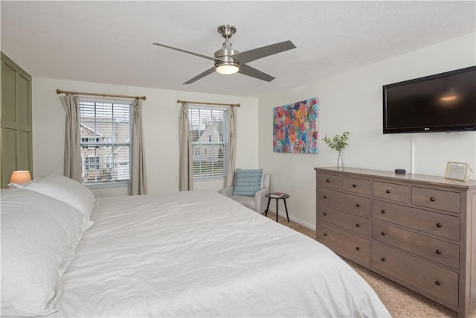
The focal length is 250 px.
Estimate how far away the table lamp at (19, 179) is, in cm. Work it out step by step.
Endpoints: (9, 180), (31, 179)
Real size ≈ 23.1 cm
Apparent size = √((31 − 9)² + (180 − 179)²) = 22 px
Distance from the camera = focal length × real size / apparent size = 250 × 23.1 / 22 = 262.5 cm
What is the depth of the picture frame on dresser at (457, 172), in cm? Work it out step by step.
Endpoints: (445, 172), (473, 172)
Real size ≈ 24.4 cm
Apparent size = 473 − 445 = 28 px
Distance from the camera = focal length × real size / apparent size = 250 × 24.4 / 28 = 217.9 cm
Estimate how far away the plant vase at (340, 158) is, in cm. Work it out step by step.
Endpoints: (340, 150), (340, 168)
Real size ≈ 24.0 cm
Apparent size = 168 − 150 = 18 px
Distance from the camera = focal length × real size / apparent size = 250 × 24.0 / 18 = 333.3 cm
